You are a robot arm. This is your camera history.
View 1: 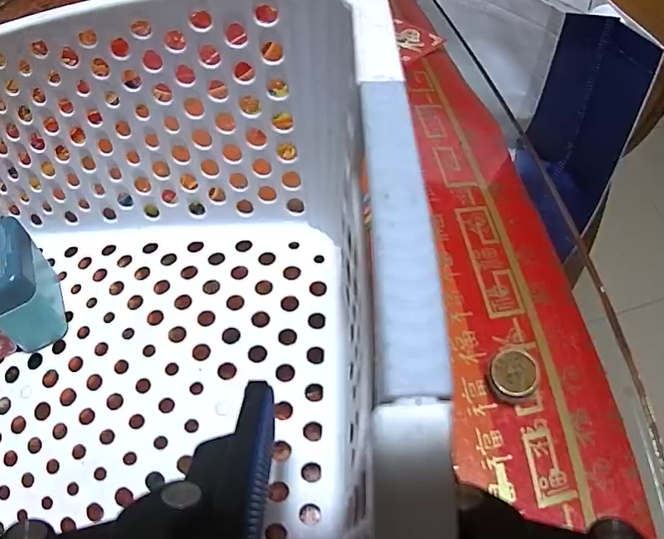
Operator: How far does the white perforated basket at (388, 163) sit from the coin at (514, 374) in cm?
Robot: Around 14.3 cm, point to point.
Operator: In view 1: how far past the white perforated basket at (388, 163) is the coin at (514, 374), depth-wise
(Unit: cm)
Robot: 10.9 cm more distance.
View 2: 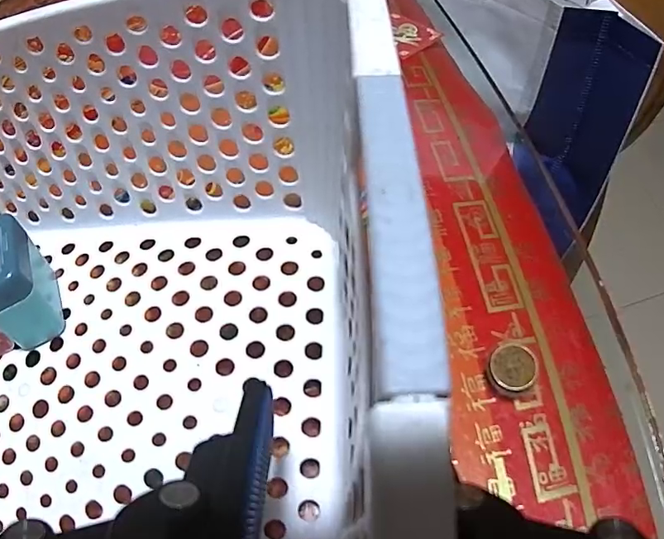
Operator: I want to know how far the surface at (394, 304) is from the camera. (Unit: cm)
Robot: Roughly 7.8 cm from the viewpoint.
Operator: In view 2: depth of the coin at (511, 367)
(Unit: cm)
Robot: 20.6 cm or so.
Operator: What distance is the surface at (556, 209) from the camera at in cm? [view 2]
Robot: Around 25.6 cm.
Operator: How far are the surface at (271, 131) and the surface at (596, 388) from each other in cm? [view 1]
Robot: That's roughly 17.7 cm.
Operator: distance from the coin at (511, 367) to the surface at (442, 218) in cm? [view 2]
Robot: Best guess: 8.6 cm.
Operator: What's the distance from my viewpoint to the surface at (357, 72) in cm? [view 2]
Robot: 10.9 cm or so.
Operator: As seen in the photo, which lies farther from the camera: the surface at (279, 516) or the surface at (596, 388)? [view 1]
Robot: Probably the surface at (596, 388).
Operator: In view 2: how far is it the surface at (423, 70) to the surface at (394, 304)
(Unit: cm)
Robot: Estimated: 29.4 cm.
